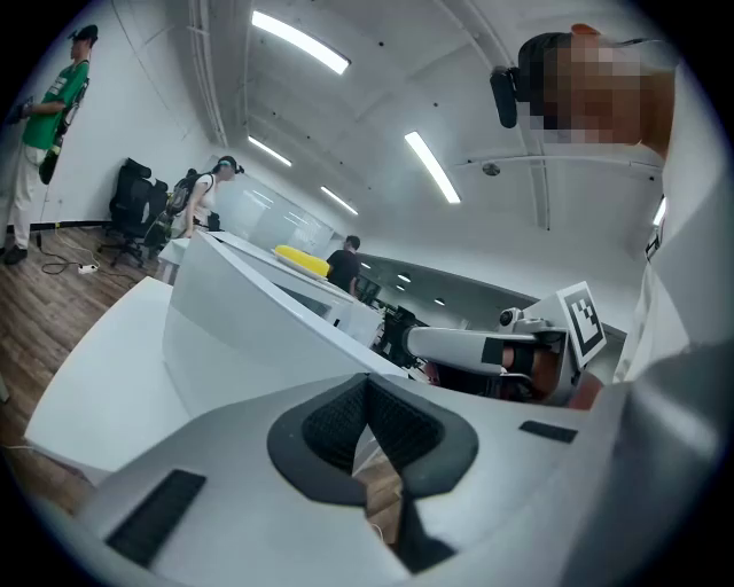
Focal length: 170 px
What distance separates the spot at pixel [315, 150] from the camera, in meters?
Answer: 3.823
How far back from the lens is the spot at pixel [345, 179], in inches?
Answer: 189.7
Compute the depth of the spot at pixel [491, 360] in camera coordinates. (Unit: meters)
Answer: 0.117
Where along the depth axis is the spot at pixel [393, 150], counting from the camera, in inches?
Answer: 114.6
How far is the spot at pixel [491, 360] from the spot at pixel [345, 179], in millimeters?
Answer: 5915
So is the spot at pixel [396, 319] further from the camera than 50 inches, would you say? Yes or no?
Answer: Yes.
